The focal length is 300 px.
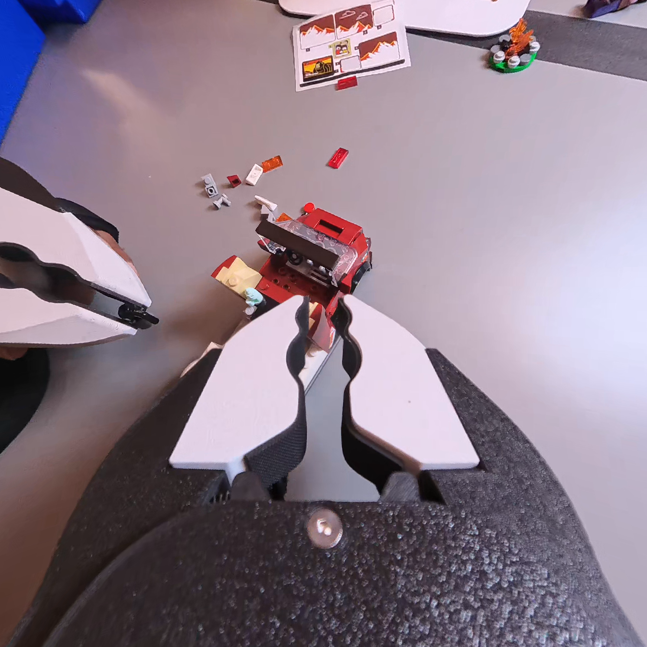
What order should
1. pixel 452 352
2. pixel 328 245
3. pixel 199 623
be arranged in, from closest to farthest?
pixel 199 623 → pixel 328 245 → pixel 452 352

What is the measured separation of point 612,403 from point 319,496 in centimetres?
16.6

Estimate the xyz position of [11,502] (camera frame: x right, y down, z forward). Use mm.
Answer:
(-213, 122, 208)

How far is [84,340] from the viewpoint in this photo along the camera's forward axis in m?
0.131

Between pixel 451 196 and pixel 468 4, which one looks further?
pixel 468 4

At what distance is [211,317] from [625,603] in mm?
268

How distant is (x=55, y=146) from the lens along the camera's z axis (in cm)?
29.8

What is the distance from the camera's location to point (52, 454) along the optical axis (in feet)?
0.692

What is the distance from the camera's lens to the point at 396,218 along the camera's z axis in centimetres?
21.0

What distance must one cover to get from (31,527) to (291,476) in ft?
0.590

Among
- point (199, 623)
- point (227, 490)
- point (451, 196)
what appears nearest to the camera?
point (199, 623)

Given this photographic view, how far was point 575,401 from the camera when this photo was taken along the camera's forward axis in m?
0.162

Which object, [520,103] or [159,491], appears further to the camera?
[520,103]

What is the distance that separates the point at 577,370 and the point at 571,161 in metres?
0.140

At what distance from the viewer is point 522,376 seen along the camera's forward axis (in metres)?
0.170

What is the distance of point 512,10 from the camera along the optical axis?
0.233m

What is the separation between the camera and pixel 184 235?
240 millimetres

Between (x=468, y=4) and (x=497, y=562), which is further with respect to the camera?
(x=468, y=4)

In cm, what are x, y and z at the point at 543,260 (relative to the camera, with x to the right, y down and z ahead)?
(13.7, -3.9, 18.4)

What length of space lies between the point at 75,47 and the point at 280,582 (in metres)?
0.534

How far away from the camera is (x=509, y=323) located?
17.9 centimetres

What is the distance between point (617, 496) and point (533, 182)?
0.187 meters

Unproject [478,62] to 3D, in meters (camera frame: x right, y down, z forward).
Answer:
(0.122, -0.205, 0.231)
